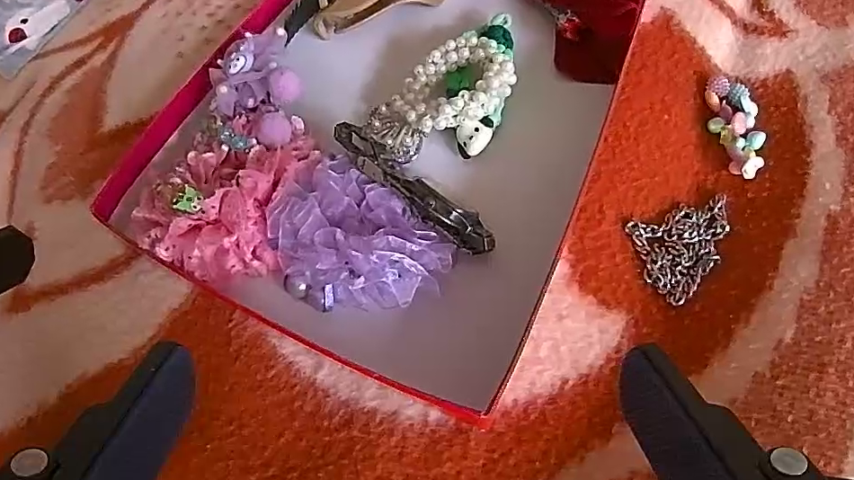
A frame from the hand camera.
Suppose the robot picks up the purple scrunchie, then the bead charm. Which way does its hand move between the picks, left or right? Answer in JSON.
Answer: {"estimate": "right"}
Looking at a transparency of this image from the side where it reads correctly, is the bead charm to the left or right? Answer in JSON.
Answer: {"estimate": "right"}
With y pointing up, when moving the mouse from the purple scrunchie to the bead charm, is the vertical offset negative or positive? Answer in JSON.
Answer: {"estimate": "positive"}
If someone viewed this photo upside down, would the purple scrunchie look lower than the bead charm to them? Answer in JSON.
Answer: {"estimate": "no"}
